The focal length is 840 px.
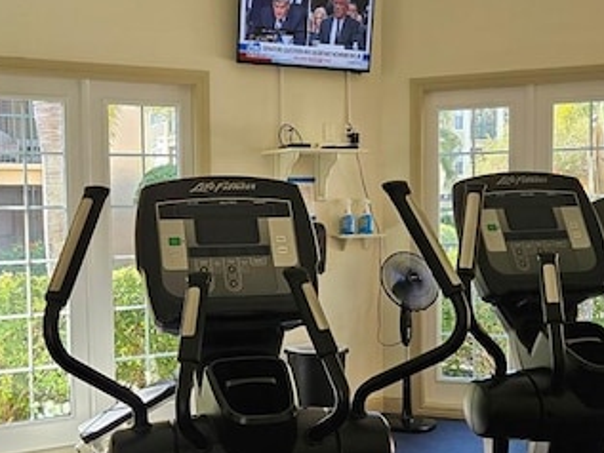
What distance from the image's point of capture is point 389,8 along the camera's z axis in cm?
558

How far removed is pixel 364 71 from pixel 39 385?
2.82 metres

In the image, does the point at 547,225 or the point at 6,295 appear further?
the point at 6,295

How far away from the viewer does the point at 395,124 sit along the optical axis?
561 cm

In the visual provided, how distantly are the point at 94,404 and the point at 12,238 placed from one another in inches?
42.1

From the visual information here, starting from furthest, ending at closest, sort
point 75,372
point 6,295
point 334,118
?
1. point 334,118
2. point 6,295
3. point 75,372

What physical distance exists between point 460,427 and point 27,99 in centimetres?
325

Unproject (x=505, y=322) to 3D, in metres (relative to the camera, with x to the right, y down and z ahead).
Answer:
(0.57, 0.27, 2.42)

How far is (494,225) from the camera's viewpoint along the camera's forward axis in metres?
2.33

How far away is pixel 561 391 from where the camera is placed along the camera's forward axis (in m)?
2.16

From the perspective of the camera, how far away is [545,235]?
2.35m

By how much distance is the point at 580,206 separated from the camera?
95.5 inches

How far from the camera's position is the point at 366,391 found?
69.6 inches

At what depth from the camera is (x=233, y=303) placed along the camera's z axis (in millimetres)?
1755

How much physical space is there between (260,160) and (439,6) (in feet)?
5.01

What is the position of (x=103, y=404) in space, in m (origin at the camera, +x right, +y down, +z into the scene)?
(-1.15, 1.03, 4.79)

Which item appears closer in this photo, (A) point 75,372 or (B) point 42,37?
(A) point 75,372

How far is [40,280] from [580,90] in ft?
11.2

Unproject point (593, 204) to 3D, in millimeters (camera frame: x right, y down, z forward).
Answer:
(907, -68, 2693)

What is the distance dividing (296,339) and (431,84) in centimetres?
186

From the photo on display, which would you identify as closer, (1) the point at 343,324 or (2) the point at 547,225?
(2) the point at 547,225

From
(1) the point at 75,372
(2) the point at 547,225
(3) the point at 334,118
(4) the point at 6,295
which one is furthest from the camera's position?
(3) the point at 334,118

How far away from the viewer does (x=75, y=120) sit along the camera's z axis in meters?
4.65
